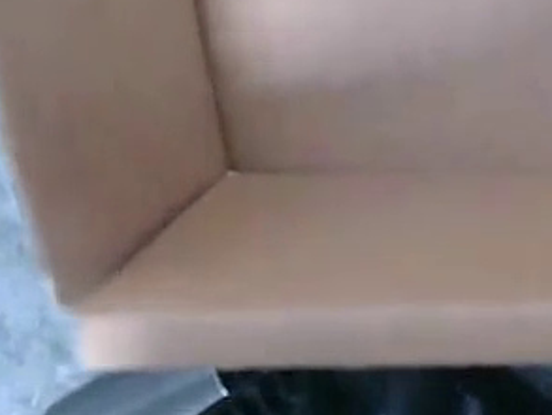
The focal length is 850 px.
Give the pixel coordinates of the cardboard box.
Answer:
(541, 272)

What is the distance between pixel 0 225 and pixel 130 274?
5.8cm

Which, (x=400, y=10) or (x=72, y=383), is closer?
(x=400, y=10)

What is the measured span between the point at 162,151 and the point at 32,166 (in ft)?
0.08

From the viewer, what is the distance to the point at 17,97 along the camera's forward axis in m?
0.11

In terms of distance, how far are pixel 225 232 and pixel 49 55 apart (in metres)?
0.03

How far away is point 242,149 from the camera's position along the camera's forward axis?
5.78 inches

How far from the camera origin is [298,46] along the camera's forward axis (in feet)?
0.45

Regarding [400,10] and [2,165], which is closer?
[400,10]

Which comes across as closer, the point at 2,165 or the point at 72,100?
the point at 72,100

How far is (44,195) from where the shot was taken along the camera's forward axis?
0.11 meters

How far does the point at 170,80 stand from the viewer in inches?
5.34

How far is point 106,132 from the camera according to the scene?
4.80 inches

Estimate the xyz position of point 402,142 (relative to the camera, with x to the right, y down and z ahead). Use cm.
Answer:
(2.0, -1.1, 13.6)

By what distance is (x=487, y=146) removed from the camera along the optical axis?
0.13 metres

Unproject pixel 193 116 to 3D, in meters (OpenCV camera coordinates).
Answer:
(-0.013, -0.015, 0.140)

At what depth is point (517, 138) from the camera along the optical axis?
0.13 meters
